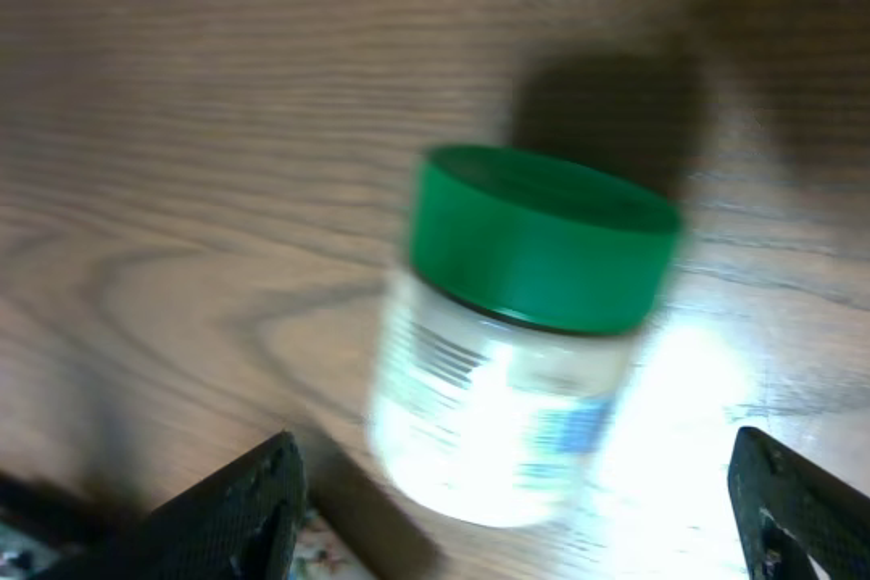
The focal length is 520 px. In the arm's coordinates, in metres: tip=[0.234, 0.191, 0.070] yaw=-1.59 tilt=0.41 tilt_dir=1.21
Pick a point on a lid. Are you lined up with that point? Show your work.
Lid: pixel (542, 240)
Going straight down, the gripper lands at: (534, 437)
Error right in the image ≈ 0.000 m
Error up in the image ≈ 0.041 m
Image right, in the arm's axes = (cos(yaw), sin(yaw)) = (cos(-1.59), sin(-1.59)) = (-0.019, -1.000)
Image up, in the arm's axes = (-sin(yaw), cos(yaw)) = (1.000, -0.019)
Move = error right × image right + error up × image up = 0.000 × (-0.019, -1.000) + 0.041 × (1.000, -0.019) = (0.041, -0.001) m
Goal = tip + move = (0.234, 0.191) + (0.041, -0.001) = (0.275, 0.190) m
Distance to move = √(0.041² + (-0.001)²) = 0.041 m
Lined up (within 0.02 m)? 0.041 ≥ 0.02, so no
